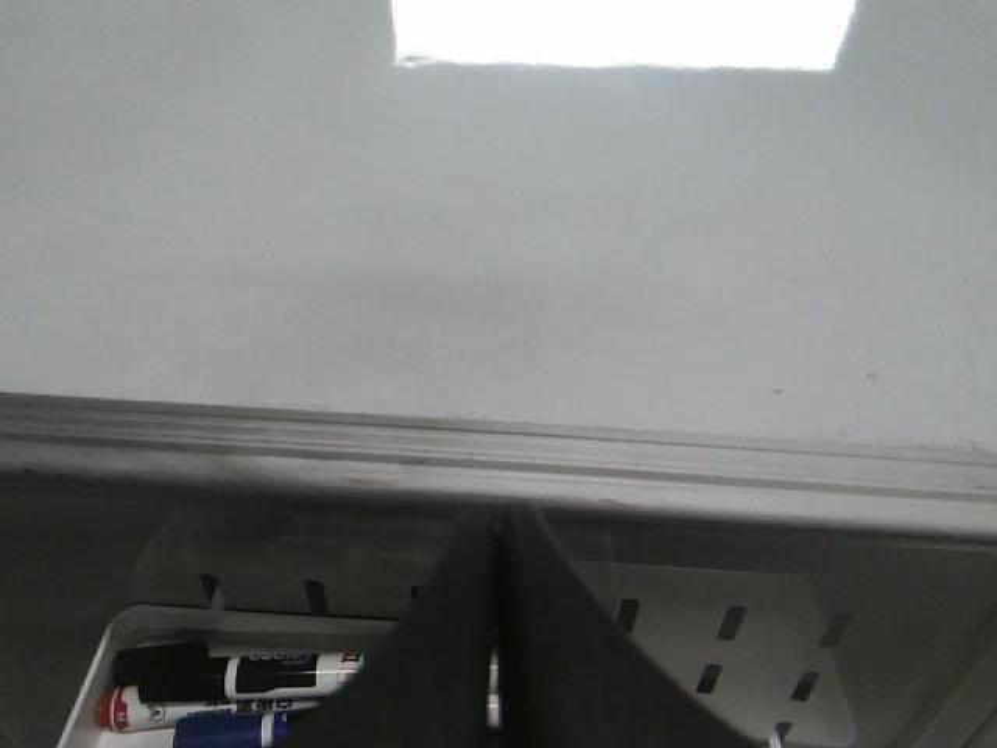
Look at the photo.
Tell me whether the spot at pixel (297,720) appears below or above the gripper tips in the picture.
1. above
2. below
2
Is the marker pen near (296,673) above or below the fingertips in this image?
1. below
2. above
1
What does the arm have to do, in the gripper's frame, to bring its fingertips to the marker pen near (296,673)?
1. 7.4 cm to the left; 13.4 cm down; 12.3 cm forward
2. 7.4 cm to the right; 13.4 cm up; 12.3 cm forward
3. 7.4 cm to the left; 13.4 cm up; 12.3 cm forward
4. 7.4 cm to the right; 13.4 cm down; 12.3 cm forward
1
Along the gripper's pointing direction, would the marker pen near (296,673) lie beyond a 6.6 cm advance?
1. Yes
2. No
1
